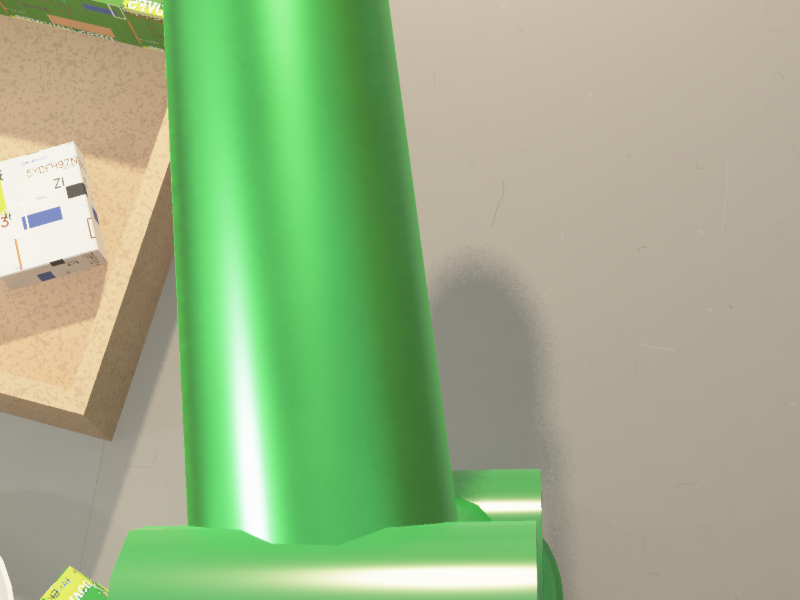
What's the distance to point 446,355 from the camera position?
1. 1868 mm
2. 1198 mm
2.
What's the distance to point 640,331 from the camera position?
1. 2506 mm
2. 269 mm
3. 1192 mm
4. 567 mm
3.
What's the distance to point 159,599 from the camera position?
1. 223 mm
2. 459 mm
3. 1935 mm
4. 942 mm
2.
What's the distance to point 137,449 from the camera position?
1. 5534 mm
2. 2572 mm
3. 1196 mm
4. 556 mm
3.
